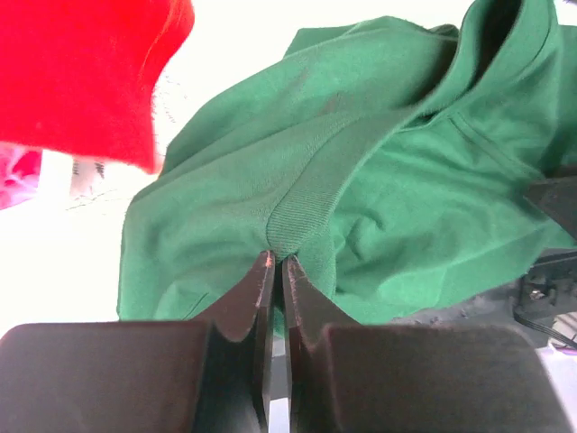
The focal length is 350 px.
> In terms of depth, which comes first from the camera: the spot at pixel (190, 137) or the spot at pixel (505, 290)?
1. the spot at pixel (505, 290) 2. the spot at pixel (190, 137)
2.
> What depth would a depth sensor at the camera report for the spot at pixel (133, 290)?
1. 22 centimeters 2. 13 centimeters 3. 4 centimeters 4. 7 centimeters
1.
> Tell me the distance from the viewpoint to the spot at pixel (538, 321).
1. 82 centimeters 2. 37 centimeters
2.
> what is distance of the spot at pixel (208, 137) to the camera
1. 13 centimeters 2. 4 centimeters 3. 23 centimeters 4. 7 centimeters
3.
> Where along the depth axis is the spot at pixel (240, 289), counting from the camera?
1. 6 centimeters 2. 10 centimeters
2.
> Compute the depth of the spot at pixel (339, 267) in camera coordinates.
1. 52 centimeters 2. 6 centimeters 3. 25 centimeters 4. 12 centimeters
3.
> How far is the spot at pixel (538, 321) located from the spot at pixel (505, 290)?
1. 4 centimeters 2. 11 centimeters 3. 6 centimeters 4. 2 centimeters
3.
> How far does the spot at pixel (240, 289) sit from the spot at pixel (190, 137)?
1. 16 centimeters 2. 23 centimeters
1.
